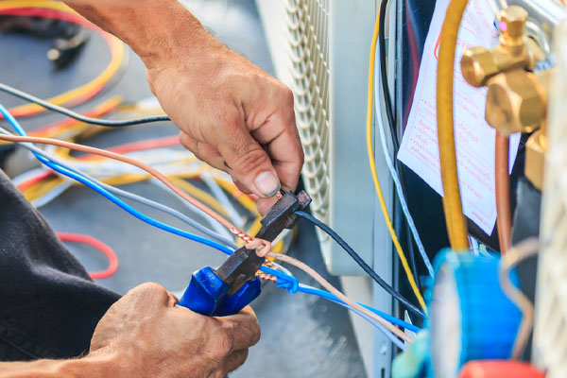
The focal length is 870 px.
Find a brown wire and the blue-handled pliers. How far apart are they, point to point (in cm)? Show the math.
Brown wire: pixel (339, 294), depth ≈ 60.1 cm
Blue-handled pliers: pixel (240, 266), depth ≈ 61.8 cm
Offset across the image ≈ 7.1 cm
Depth offset = 61.8 - 60.1 = 1.7 cm
Straight-line distance = √(offset across the image² + depth offset²) = √(7.1² + 1.7²) = 7.3 cm
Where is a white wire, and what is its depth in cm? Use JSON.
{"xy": [393, 168], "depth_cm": 65.7}
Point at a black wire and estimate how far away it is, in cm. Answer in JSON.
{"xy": [361, 263], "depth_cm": 64.3}
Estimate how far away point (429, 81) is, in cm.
60.1
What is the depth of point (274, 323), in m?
0.963
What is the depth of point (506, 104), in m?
0.427
